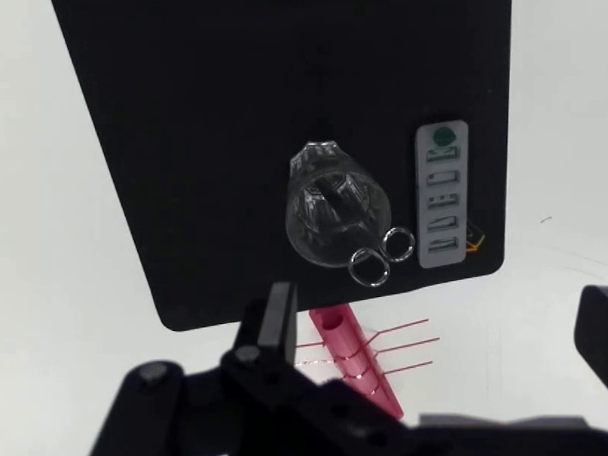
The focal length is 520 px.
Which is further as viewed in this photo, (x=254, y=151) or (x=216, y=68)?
(x=254, y=151)

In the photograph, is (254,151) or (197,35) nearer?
(197,35)

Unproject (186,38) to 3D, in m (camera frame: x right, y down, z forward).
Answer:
(-0.096, -0.156, 0.433)

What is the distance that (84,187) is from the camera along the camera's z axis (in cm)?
47.9

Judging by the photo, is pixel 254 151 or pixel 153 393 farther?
pixel 254 151

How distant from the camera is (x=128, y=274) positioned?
1.702 feet

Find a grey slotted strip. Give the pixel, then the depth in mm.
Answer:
(441, 193), 500 mm

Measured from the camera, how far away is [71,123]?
45.6 centimetres

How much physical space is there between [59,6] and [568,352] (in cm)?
63.8

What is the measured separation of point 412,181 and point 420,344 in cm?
20.3

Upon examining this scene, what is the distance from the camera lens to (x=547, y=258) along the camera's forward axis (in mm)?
552

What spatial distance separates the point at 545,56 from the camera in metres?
0.463

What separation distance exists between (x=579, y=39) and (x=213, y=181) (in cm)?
35.9

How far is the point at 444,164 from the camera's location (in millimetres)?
487

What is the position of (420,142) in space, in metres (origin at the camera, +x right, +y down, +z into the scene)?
(0.109, -0.079, 0.477)

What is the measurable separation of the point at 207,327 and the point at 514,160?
1.178 feet

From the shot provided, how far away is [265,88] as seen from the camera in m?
0.454

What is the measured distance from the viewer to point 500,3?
439 mm
